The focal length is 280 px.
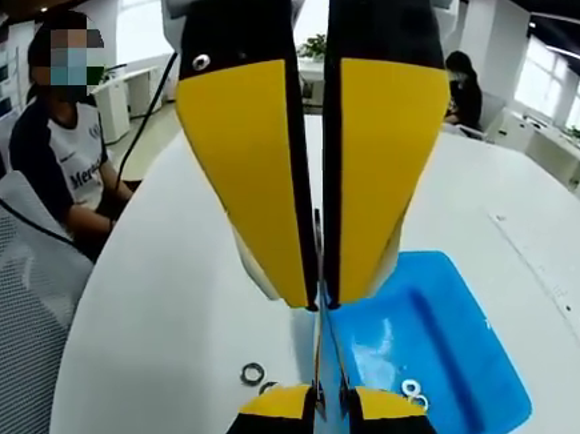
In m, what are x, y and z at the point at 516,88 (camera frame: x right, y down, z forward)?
(3.324, -2.228, 3.012)

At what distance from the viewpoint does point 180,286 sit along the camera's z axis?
0.840ft

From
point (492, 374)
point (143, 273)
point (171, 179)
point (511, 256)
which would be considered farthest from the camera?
point (171, 179)

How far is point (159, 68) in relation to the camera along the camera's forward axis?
3.48 m

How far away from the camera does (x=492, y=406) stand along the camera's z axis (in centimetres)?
13.2

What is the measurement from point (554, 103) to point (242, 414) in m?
5.90

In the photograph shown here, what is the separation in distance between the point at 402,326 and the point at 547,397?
17.6 cm

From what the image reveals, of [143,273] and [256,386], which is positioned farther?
[143,273]

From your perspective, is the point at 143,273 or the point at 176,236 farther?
the point at 176,236

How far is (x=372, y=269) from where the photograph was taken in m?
0.05

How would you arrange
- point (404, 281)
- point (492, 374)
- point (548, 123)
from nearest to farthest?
1. point (492, 374)
2. point (404, 281)
3. point (548, 123)

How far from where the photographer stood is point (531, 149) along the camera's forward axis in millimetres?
2043

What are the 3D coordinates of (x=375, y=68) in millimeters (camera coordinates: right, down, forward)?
(14, -27, 44)

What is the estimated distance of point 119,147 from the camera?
8.857ft

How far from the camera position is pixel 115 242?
1.008 feet

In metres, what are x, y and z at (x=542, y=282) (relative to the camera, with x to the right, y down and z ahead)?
(0.341, 0.077, 0.264)

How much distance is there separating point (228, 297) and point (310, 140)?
417 millimetres

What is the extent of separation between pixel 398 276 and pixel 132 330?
0.25m

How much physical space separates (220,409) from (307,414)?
127 mm

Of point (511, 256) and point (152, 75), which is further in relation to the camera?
point (152, 75)

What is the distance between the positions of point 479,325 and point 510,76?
471.5 centimetres

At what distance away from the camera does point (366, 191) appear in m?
0.05

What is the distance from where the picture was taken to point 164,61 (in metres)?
3.54
